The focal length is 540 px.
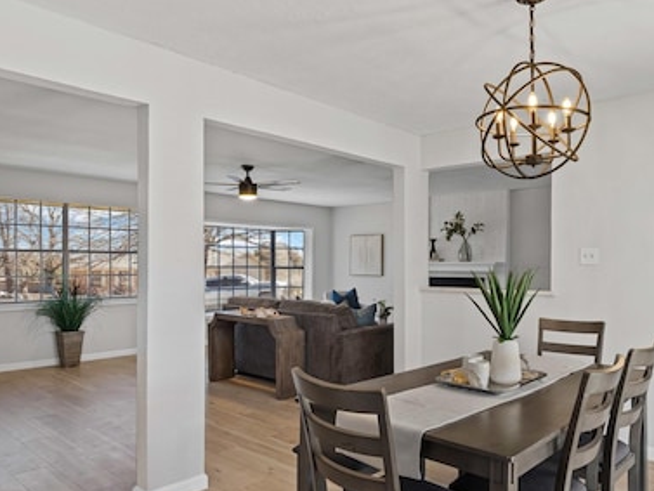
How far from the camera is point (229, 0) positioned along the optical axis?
2.46m

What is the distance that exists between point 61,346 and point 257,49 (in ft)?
16.9

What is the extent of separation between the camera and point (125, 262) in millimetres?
7640

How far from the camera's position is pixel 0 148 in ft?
18.2

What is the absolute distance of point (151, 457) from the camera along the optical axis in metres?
2.96

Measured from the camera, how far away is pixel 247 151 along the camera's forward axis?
18.0ft

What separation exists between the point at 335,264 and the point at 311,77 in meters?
7.09

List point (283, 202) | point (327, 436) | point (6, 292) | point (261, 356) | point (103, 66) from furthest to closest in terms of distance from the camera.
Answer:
point (283, 202)
point (6, 292)
point (261, 356)
point (103, 66)
point (327, 436)

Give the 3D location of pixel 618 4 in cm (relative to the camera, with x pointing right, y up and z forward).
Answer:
(128, 106, 226)

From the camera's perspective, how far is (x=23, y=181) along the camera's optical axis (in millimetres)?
6795

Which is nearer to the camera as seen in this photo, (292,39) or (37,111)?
(292,39)

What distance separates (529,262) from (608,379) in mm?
5189

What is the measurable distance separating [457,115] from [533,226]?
311cm

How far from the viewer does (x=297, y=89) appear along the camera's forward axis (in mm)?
3626

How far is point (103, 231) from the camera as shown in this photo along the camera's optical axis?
7.50 metres

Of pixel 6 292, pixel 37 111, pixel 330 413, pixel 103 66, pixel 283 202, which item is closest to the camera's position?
pixel 330 413

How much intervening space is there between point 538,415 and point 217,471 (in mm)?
2160

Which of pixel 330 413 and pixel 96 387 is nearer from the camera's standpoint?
pixel 330 413

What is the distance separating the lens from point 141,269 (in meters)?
3.00

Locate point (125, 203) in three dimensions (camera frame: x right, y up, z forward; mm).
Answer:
(-2658, 563, 7621)

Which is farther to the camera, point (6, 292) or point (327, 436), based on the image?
point (6, 292)

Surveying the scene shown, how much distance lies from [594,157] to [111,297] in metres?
6.18

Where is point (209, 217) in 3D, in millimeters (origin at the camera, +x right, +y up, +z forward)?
(-1768, 430, 8564)
